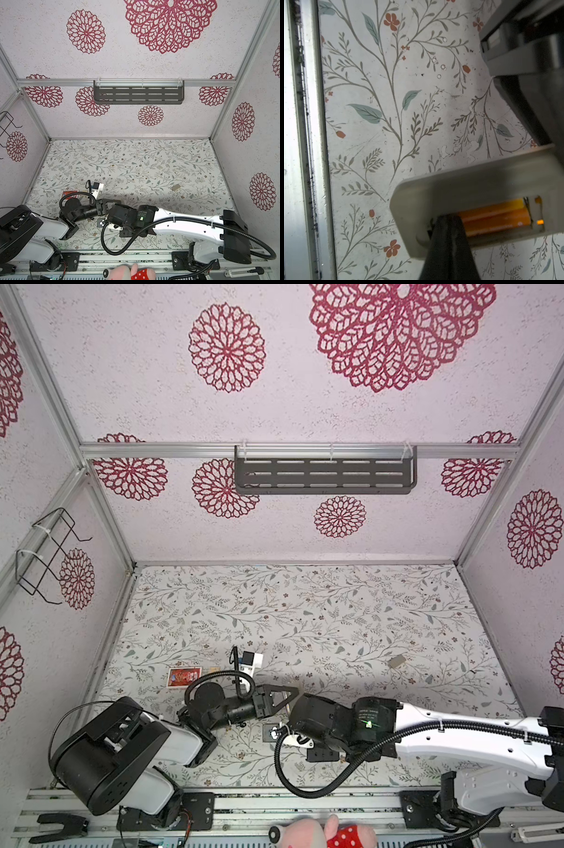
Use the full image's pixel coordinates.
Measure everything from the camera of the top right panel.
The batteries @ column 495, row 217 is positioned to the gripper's right.
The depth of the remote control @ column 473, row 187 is 9 cm.
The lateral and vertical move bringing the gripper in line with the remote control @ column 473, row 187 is 1 cm right and 2 cm up.
